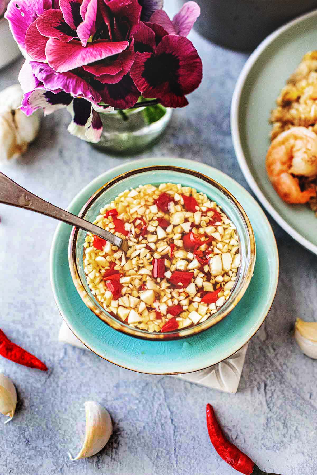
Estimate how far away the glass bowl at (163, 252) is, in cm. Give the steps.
Opposite edges: (68, 252), (255, 252)
True span ≈ 10.4 cm
Span in the image = 255 - 68 = 187 px
Focal length ≈ 810 px
Depth = focal length × true span / span in the image = 810 × 10.4 / 187 = 45.0 cm
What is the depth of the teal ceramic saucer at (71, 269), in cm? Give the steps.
Opposite edges: (49, 265), (279, 265)
True span ≈ 12.9 cm
Span in the image = 279 - 49 = 230 px
Depth = focal length × true span / span in the image = 810 × 12.9 / 230 = 45.4 cm
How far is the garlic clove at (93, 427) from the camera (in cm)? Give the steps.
Opposite edges: (94, 401), (75, 460)
True span ≈ 3.6 cm
Span in the image = √((94 - 75)² + (460 - 401)²) = 62 px
Depth = focal length × true span / span in the image = 810 × 3.6 / 62 = 47.0 cm
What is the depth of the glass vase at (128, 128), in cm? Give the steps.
Opposite edges: (94, 145), (172, 110)
True span ≈ 5.4 cm
Span in the image = √((172 - 94)² + (145 - 110)²) = 85 px
Depth = focal length × true span / span in the image = 810 × 5.4 / 85 = 51.5 cm
